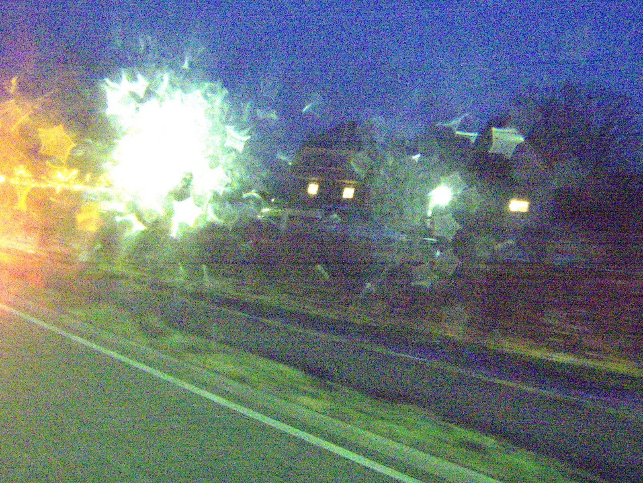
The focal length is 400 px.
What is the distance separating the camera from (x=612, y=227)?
82.5 feet

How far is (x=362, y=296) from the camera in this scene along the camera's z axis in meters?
12.1

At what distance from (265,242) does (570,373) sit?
8910mm

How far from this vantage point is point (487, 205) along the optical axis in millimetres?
31374

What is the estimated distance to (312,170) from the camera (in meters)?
40.0

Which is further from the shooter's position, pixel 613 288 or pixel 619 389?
pixel 613 288

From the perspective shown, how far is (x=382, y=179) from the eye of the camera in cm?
4461

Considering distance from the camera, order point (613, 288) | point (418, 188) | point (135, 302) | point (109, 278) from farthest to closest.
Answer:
1. point (418, 188)
2. point (109, 278)
3. point (613, 288)
4. point (135, 302)

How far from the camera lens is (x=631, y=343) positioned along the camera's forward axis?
10.5 m

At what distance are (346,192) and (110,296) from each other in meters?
32.9

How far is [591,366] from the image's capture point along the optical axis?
415 inches

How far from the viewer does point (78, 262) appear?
14352 mm

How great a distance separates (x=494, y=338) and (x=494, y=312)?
683 mm

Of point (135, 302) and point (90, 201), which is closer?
point (135, 302)

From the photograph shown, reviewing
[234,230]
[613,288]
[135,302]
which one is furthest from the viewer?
[234,230]

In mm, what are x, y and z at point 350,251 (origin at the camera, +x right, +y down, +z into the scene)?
(887, 314, 12427)

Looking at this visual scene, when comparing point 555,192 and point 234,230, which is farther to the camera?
point 555,192

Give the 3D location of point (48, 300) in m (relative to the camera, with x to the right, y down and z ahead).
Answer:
(-4.77, 0.98, 6.68)

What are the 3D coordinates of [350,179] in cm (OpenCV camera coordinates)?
(275, -578, 3882)

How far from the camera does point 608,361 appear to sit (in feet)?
34.4

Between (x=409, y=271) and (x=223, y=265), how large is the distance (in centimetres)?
607

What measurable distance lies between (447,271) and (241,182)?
28.4 feet

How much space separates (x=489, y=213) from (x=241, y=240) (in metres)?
24.2
